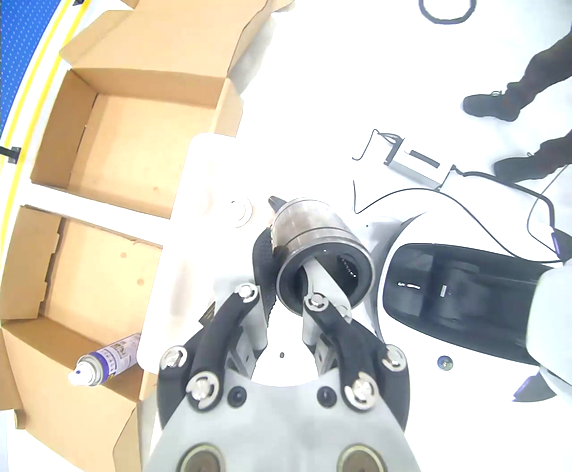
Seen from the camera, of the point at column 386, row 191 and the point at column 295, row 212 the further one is the point at column 386, row 191.
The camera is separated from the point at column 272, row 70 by 0.36 m.
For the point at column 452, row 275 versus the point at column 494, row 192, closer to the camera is the point at column 452, row 275.
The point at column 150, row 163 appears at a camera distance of 0.37 m.
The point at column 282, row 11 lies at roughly 0.36 m from the camera.
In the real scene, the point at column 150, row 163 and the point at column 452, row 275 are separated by 0.92 m, point to point.
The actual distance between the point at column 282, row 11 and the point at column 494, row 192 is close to 1.28 m.
